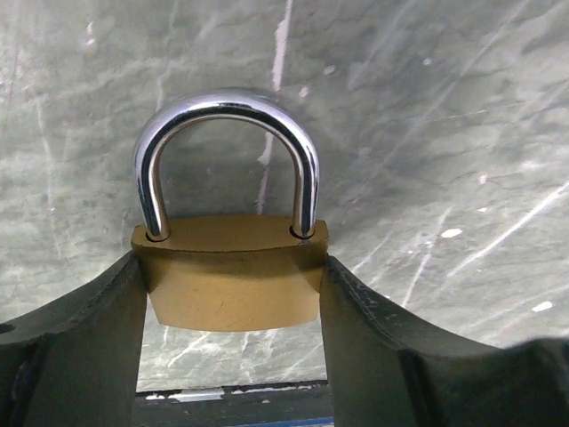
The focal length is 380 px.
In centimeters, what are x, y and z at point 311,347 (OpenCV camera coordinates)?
(1.5, 7.6, 21.9)

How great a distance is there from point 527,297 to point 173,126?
21.2 centimetres

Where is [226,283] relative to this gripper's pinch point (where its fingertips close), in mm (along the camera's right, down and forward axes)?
(-2, 5, -20)

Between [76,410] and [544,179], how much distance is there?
173 mm

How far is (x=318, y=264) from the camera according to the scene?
0.449 ft

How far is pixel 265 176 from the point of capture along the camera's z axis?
0.131 meters

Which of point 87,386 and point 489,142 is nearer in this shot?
point 87,386

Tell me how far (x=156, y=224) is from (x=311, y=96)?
0.063m

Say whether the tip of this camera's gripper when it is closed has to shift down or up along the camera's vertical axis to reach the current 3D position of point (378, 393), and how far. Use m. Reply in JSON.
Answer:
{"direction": "down", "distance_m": 0.017}

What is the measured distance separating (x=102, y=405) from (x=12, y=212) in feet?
0.248

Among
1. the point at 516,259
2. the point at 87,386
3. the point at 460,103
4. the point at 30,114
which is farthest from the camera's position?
the point at 516,259

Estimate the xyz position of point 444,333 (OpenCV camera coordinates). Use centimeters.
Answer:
(3.3, 2.5, 8.2)

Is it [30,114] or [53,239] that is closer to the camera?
[30,114]

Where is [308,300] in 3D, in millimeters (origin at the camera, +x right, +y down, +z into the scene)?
(9, 32, 144)

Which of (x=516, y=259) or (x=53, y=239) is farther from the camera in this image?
(x=516, y=259)

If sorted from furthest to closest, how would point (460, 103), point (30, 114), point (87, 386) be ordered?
point (460, 103) → point (30, 114) → point (87, 386)

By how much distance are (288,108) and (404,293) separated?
12.2 cm

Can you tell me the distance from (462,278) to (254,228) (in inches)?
4.68

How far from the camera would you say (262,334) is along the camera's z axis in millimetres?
202

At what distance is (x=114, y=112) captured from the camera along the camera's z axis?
106 millimetres

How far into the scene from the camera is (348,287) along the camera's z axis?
0.109 metres

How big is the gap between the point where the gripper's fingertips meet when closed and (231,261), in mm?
24

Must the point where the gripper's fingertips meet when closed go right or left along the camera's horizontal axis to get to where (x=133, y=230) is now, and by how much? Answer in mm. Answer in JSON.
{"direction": "left", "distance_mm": 36}

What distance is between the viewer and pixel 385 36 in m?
0.106

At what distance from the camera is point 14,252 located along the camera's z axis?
13.4 cm

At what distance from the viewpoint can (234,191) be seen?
13.3cm

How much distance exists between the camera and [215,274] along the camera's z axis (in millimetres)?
126
